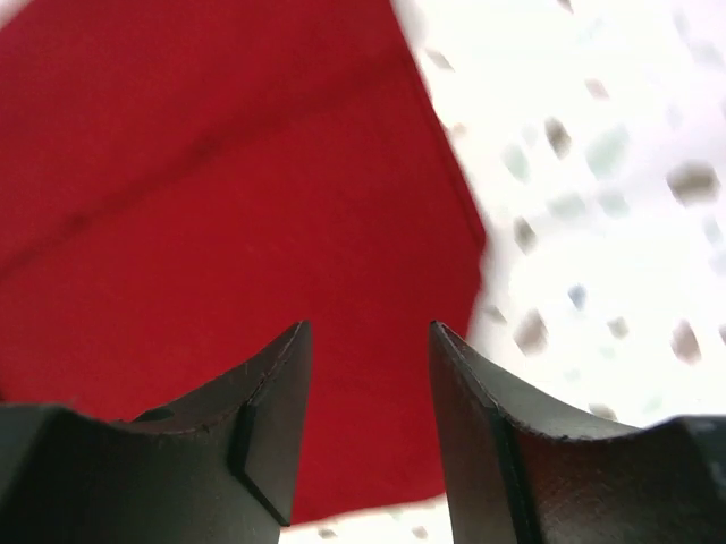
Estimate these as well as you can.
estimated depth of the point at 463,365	10.2 cm
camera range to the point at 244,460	7.1 cm
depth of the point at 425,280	24.2 cm
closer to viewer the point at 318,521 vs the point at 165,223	the point at 165,223
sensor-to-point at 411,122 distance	22.0 cm
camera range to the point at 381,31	21.1 cm
